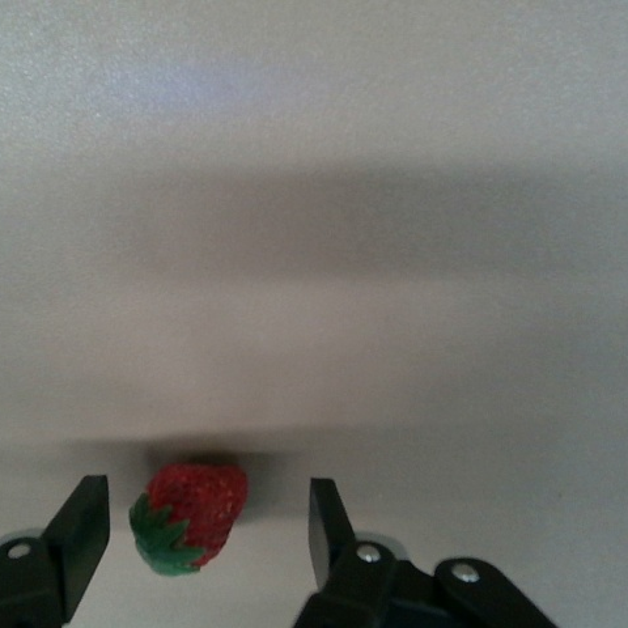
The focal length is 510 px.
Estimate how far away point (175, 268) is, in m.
0.152
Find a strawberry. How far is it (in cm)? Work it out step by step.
Position in the image: (187, 509)
Opposite edges: (151, 565), (220, 465)
Apparent size = √((220 - 151)² + (565 - 465)²) = 121 px
Physical size ≈ 3.5 cm
Depth = focal length × physical size / apparent size = 510 × 3.5 / 121 = 14.8 cm
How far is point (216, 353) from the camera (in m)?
0.160
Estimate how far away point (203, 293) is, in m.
0.154
